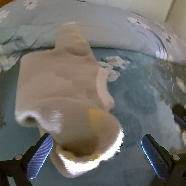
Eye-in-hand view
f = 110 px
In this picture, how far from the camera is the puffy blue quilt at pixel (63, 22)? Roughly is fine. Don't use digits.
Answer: fifty-two centimetres
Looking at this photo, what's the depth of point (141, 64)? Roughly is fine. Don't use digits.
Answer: forty-two centimetres
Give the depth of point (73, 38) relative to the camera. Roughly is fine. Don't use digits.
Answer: forty-two centimetres
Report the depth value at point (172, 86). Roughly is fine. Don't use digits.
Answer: thirty-six centimetres
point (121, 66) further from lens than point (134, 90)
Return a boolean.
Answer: true
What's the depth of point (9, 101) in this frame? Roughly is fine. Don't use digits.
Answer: twenty-nine centimetres
